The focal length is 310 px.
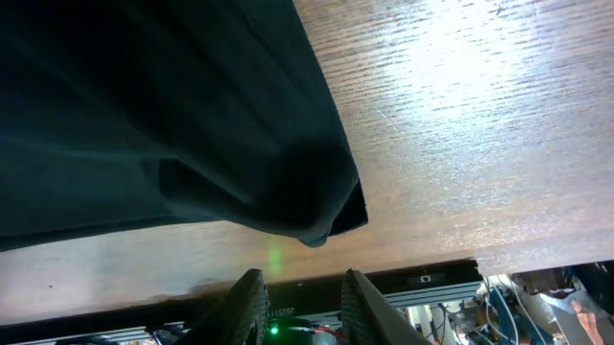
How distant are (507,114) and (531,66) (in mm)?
26

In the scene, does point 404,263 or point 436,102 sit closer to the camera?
point 436,102

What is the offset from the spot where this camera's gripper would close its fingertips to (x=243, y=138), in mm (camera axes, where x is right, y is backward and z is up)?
(-26, -41, 49)

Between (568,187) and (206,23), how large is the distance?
0.764 feet

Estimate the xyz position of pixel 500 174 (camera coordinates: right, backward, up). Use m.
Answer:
(0.116, -0.184, -0.002)

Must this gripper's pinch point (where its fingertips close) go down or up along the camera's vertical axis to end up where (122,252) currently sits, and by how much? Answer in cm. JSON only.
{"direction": "down", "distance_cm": 2.6}

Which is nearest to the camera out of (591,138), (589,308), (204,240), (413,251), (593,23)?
(593,23)

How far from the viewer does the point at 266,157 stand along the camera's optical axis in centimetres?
14.5

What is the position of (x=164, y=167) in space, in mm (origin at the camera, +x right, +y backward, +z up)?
(-67, -150, 2)

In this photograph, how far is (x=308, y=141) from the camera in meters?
0.14

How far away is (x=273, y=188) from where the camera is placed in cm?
15.7

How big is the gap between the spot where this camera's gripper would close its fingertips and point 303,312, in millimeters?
230

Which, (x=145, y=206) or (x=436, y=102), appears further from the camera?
(x=145, y=206)

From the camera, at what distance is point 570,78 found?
131mm

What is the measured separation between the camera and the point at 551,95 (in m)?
0.14

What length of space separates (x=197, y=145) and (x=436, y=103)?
106mm

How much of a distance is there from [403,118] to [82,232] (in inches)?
8.03

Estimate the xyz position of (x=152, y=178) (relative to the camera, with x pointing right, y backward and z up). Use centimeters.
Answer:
(-7.6, -15.6, -0.4)

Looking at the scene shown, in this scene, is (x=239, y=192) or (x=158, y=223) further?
(x=158, y=223)

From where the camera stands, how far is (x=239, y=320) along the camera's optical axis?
0.07 meters

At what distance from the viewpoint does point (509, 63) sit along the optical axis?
12.3 cm

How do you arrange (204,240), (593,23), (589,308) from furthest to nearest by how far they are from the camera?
(589,308) > (204,240) > (593,23)

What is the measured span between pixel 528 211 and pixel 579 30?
14.7 cm

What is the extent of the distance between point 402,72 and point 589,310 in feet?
7.30

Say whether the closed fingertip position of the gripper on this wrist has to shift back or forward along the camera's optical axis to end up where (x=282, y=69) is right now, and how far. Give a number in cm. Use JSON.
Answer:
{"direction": "forward", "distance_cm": 2.1}

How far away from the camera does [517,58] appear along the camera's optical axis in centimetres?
12.2

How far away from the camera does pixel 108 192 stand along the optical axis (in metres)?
0.17
